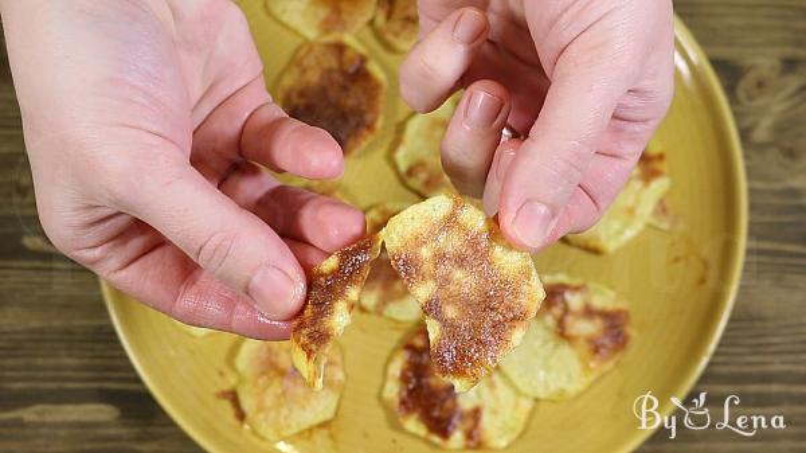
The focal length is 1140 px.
distance from camera to the golden brown potato chip seen at [464, 284] = 32.4 cm
